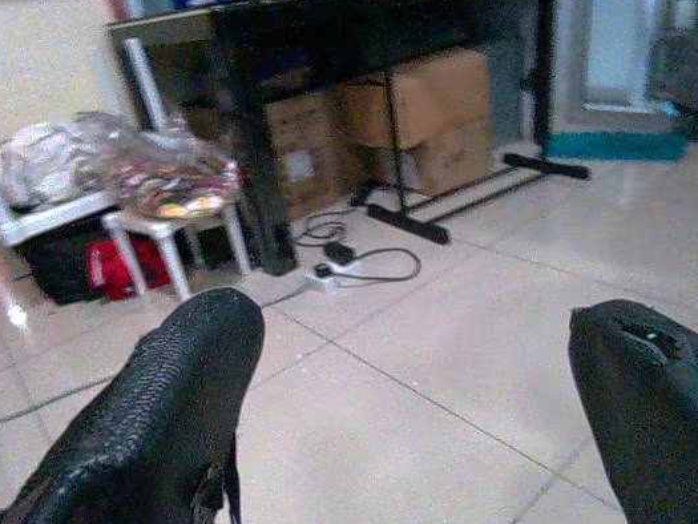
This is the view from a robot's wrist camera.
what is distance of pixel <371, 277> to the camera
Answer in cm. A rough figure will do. 138 centimeters
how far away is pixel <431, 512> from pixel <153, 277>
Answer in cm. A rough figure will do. 101 centimeters
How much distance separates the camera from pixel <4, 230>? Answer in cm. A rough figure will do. 135 centimeters
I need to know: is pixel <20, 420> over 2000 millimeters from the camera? no
